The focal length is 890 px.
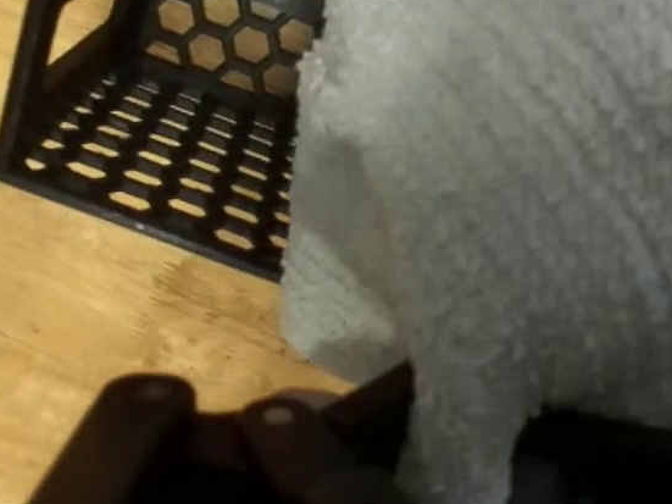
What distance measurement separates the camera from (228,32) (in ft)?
1.091

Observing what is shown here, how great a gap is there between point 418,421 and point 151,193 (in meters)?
0.148

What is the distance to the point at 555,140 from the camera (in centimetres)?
13.2

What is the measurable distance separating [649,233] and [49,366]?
334mm

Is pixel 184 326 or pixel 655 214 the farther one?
pixel 184 326

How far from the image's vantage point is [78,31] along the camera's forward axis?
13.51 inches

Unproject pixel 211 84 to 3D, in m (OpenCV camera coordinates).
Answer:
(-0.048, -0.064, 0.338)

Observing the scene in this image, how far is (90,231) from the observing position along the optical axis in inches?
14.91

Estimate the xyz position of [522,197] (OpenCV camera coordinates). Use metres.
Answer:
(0.027, -0.008, 0.132)

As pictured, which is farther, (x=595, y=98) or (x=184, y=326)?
(x=184, y=326)

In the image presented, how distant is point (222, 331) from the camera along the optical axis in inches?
15.73

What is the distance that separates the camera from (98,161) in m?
0.254

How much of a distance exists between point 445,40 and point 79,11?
240mm

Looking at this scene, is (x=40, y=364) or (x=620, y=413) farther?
(x=40, y=364)

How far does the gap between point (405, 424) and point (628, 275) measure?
3.8 centimetres

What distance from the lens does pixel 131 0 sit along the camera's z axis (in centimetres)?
31.6

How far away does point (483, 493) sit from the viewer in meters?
0.122

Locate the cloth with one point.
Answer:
(628, 106)
